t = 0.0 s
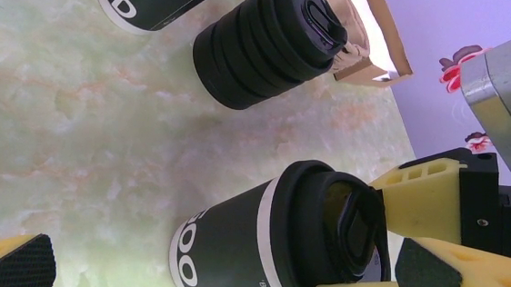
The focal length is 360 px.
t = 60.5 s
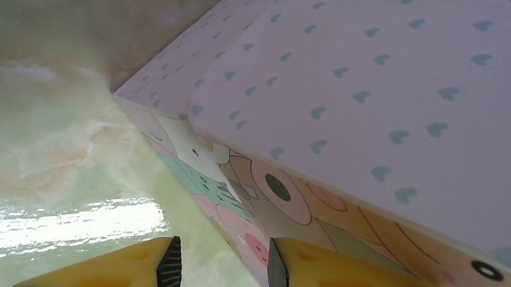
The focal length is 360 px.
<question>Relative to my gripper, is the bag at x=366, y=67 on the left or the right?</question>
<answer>right</answer>
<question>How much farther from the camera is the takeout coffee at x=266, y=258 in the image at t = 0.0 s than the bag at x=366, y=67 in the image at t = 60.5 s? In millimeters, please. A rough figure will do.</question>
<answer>89 mm</answer>
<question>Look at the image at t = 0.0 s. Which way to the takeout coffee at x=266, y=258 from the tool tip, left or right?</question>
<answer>right</answer>
